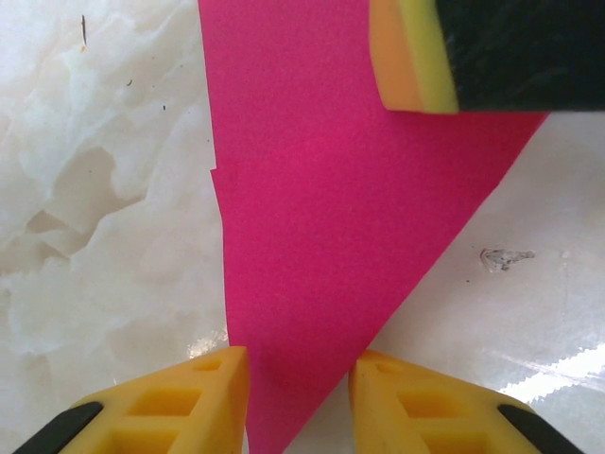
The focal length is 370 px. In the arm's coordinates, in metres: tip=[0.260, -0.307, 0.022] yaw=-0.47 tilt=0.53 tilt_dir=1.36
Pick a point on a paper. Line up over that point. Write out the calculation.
Paper: pixel (321, 189)
Where the gripper would land: (300, 364)
Offset right in the picture ≈ 0.006 m
Offset up in the picture ≈ 0.044 m
Picture right, in the arm's axes = (cos(yaw), sin(yaw)) = (cos(-0.47), sin(-0.47)) = (0.892, -0.453)
Picture up, in the arm's axes = (-sin(yaw), cos(yaw)) = (0.453, 0.892)
Move = offset right * picture right + offset up * picture up = 0.006 * (0.892, -0.453) + 0.044 * (0.453, 0.892) = (0.025, 0.037) m
Target = tip + move = (0.260, -0.307) + (0.025, 0.037) = (0.285, -0.270) m
Distance to move = sqrt(0.025^2 + 0.037^2) = 0.045 m
Lined up to begin with (within 0.02 m)? 0.045 >= 0.02, so no
